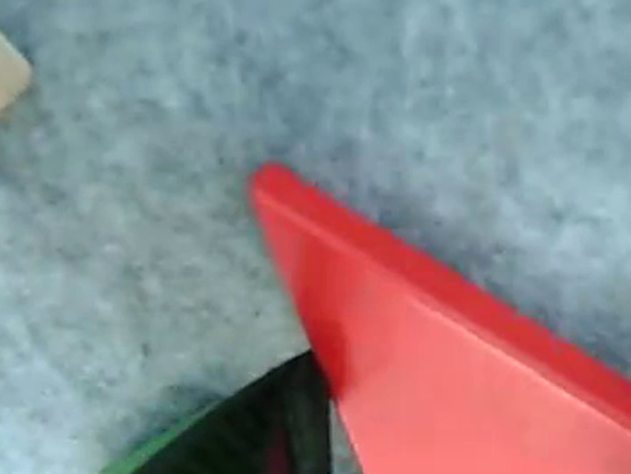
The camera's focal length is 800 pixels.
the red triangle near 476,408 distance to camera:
0.106m.
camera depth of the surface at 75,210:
0.122m.
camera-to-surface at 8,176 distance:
0.122m.
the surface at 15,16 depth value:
0.107m.
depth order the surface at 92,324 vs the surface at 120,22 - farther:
The surface at 92,324.
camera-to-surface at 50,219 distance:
0.124m.
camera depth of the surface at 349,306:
0.104m.
